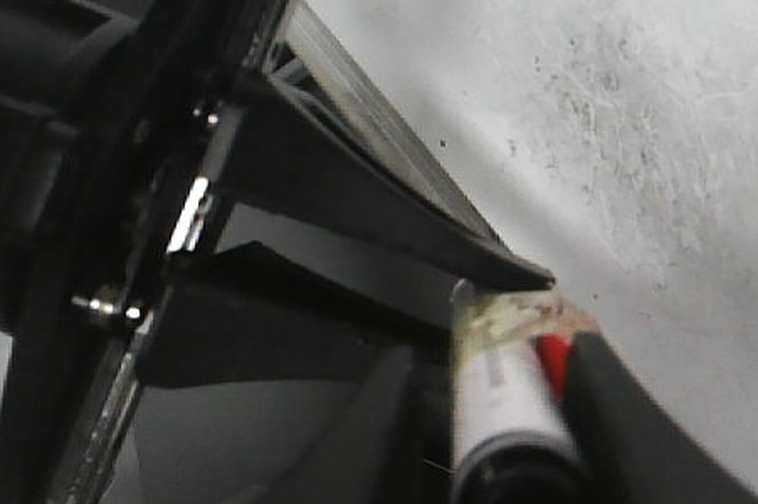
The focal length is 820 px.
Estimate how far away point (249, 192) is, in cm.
15.4
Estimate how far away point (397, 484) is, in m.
0.099
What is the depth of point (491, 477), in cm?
8.2
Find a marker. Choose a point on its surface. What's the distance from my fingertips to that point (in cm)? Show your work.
Where the fingertips would meet: pixel (488, 404), depth ≈ 11.7 cm
Marker: pixel (520, 493), depth ≈ 8.2 cm
Forward = object depth - fingertip depth = 8.2 - 11.7 = -3.5 cm
Right of the fingertips ≈ 0.3 cm
Down from the fingertips ≈ -0.1 cm
Total distance = sqrt(forward^2 + right^2 + down^2) = sqrt((-3.5)^2 + 0.3^2 + (-0.1)^2) = 3.5 cm
